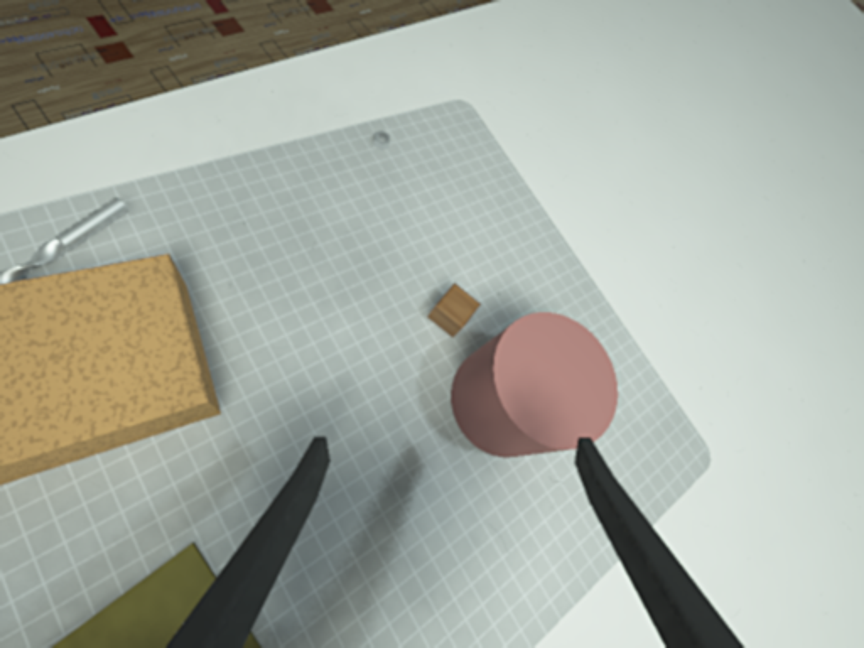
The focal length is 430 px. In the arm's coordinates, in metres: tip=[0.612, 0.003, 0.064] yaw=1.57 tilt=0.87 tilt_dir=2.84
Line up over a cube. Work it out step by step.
Cube: at (454, 309)
Going straight down, the gripper lands at: (398, 462)
Error right in the image ≈ 0.023 m
Error up in the image ≈ 0.074 m
Image right, in the arm's axes = (cos(yaw), sin(yaw)) = (cos(1.57), sin(1.57)) = (0.001, 1.000)
Image up, in the arm's axes = (-sin(yaw), cos(yaw)) = (-1.000, 0.001)
Move = error right × image right + error up × image up = 0.023 × (0.001, 1.000) + 0.074 × (-1.000, 0.001) = (-0.074, 0.023) m
Target = tip + move = (0.612, 0.003) + (-0.074, 0.023) = (0.538, 0.026) m
Distance to move = √((-0.074)² + 0.023²) = 0.077 m
Lined up before moving (within 0.02 m)? 0.077 ≥ 0.02, so no
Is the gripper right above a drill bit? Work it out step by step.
Drill bit: at (68, 240)
Going straight down, the gripper lands at: (398, 462)
Error right in the image ≈ -0.153 m
Error up in the image ≈ 0.090 m
Image right, in the arm's axes = (cos(yaw), sin(yaw)) = (cos(1.57), sin(1.57)) = (0.001, 1.000)
Image up, in the arm's axes = (-sin(yaw), cos(yaw)) = (-1.000, 0.001)
Move = error right × image right + error up × image up = -0.153 × (0.001, 1.000) + 0.090 × (-1.000, 0.001) = (-0.090, -0.153) m
Target = tip + move = (0.612, 0.003) + (-0.090, -0.153) = (0.522, -0.150) m
Distance to move = √((-0.090)² + (-0.153)²) = 0.178 m
Lined up (within 0.02 m)? 0.178 ≥ 0.02, so no
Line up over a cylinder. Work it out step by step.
Cylinder: at (535, 388)
Going straight down, the gripper lands at: (398, 462)
Error right in the image ≈ 0.045 m
Error up in the image ≈ 0.027 m
Image right, in the arm's axes = (cos(yaw), sin(yaw)) = (cos(1.57), sin(1.57)) = (0.001, 1.000)
Image up, in the arm's axes = (-sin(yaw), cos(yaw)) = (-1.000, 0.001)
Move = error right × image right + error up × image up = 0.045 × (0.001, 1.000) + 0.027 × (-1.000, 0.001) = (-0.027, 0.045) m
Target = tip + move = (0.612, 0.003) + (-0.027, 0.045) = (0.585, 0.048) m
Distance to move = √((-0.027)² + 0.045²) = 0.052 m
Lined up before moving (within 0.02 m)? 0.052 ≥ 0.02, so no
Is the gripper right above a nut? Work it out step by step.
Nut: at (383, 137)
Going straight down, the gripper lands at: (398, 462)
Error right in the image ≈ -0.016 m
Error up in the image ≈ 0.191 m
Image right, in the arm's axes = (cos(yaw), sin(yaw)) = (cos(1.57), sin(1.57)) = (0.001, 1.000)
Image up, in the arm's axes = (-sin(yaw), cos(yaw)) = (-1.000, 0.001)
Move = error right × image right + error up × image up = -0.016 × (0.001, 1.000) + 0.191 × (-1.000, 0.001) = (-0.191, -0.016) m
Target = tip + move = (0.612, 0.003) + (-0.191, -0.016) = (0.421, -0.013) m
Distance to move = √((-0.191)² + (-0.016)²) = 0.192 m
Lined up (within 0.02 m)? 0.192 ≥ 0.02, so no
